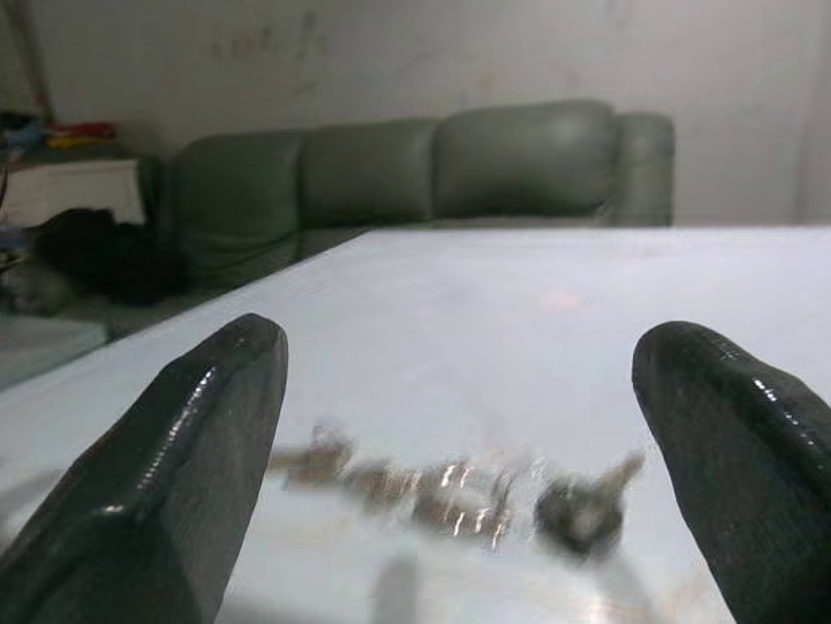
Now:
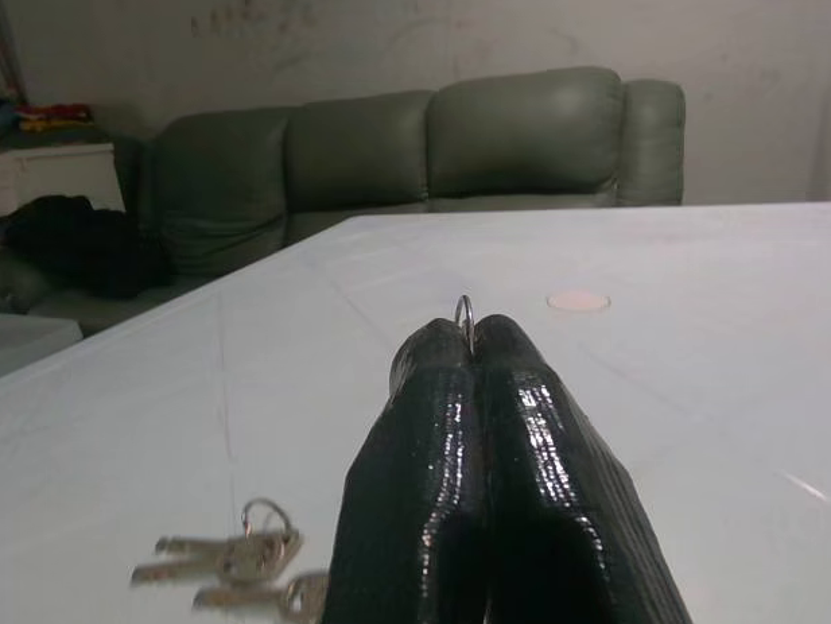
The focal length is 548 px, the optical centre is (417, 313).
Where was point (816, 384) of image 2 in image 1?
hidden
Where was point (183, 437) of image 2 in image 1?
hidden
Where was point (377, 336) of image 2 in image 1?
[397, 327]
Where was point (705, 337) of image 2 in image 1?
hidden
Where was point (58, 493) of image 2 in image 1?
hidden
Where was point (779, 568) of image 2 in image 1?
hidden
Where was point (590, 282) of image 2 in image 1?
[576, 289]
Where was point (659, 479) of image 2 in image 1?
[612, 421]
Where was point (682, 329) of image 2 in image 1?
[646, 325]
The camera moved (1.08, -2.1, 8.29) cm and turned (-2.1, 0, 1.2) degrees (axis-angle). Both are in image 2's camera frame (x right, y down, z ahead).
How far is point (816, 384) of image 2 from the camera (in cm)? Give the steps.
Same point in image 1: hidden, so can't triangulate
Depth ≈ 28.3 cm
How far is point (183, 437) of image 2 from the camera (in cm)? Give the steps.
Same point in image 1: hidden, so can't triangulate
Depth ≈ 28.5 cm
